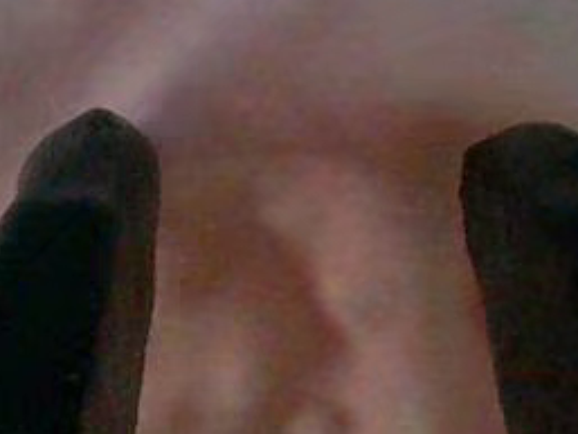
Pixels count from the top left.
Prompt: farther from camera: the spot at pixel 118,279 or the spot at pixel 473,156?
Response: The spot at pixel 473,156

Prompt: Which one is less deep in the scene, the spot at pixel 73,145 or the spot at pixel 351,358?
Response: The spot at pixel 73,145

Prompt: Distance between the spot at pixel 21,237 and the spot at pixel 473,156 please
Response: 5.5 cm

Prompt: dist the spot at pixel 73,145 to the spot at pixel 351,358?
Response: 5.3 cm

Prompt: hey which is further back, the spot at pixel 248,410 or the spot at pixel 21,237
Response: The spot at pixel 248,410

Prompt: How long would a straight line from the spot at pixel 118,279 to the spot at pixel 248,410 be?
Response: 6.2 cm

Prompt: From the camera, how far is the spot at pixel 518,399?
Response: 9.5 cm

